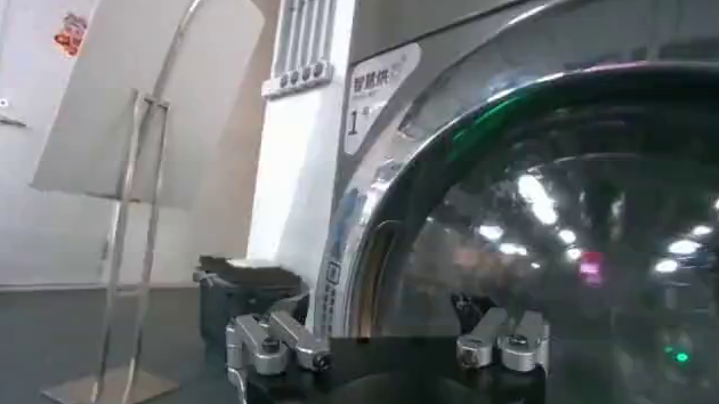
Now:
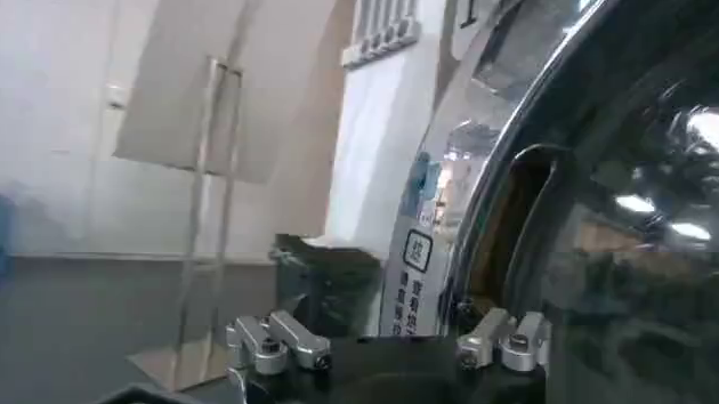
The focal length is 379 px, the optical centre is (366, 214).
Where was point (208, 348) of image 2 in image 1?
[131, 375]
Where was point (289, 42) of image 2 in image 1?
[213, 79]
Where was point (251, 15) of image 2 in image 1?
[176, 55]
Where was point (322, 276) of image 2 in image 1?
[246, 295]
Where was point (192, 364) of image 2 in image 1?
[114, 393]
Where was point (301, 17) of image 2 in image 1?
[225, 57]
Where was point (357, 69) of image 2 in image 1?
[277, 99]
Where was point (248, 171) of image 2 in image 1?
[172, 197]
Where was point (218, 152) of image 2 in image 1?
[143, 181]
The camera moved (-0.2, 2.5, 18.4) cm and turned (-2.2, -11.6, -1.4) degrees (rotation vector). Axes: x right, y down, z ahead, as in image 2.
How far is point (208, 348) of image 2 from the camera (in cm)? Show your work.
In image 1: (131, 375)
Lens distortion: small
With the camera's turn undone = (131, 375) rotated by (2.2, 11.6, 1.4) degrees = (226, 340)
Shift in x = 226 − 208 = 18 px
Pixels from centre = 226 − 366 = -140 px
Depth = (focal length × move right − pixels from centre × move ahead) / shift = (379 × (-0.2) − (-140) × 18.4) / 18 = (-75.8 − (-2576)) / 18 = 2500.2 / 18 = 138.9 cm
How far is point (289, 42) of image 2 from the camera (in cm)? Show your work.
In image 1: (213, 79)
Lens distortion: small
With the camera's turn undone = (213, 79) rotated by (2.2, 11.6, 1.4) degrees = (298, 68)
Shift in y = 68 − 42 = 26 px
Pixels from centre = 68 − 214 = -146 px
Depth = (focal length × move down − pixels from centre × move ahead) / shift = (379 × 2.5 − (-146) × 18.4) / 26 = (947.5 − (-2686.4)) / 26 = 3633.9 / 26 = 139.8 cm
